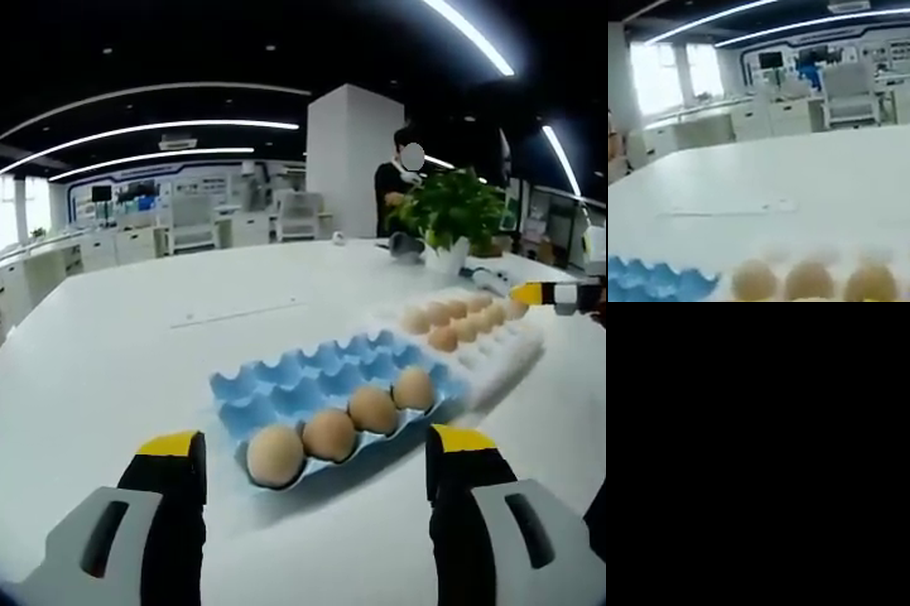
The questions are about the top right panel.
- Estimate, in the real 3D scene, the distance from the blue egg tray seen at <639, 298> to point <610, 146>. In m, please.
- 2.157 m
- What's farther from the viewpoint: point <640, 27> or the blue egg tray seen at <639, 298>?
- Point <640, 27>
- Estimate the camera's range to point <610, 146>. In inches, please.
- 84.3 in
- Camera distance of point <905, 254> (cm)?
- 23.3 cm
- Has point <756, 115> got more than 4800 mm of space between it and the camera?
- No
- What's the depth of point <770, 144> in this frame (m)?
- 0.988 m
